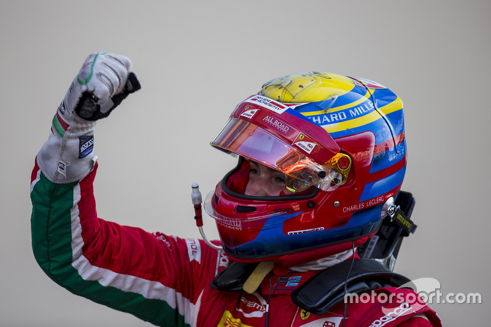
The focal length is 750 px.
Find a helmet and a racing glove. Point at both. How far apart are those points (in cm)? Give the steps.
Helmet: at (315, 165), depth ≈ 115.2 cm
Racing glove: at (83, 115), depth ≈ 107.7 cm
Difference in the image plane ≈ 34.9 cm
Depth difference = 115.2 - 107.7 = 7.5 cm
Distance = √(difference in the image plane² + depth difference²) = √(34.9² + 7.5²) = 35.7 cm
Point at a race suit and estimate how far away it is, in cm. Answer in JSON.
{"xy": [175, 272], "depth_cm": 127.1}
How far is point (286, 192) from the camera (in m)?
1.189
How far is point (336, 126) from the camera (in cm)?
116.7
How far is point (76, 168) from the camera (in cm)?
111.0
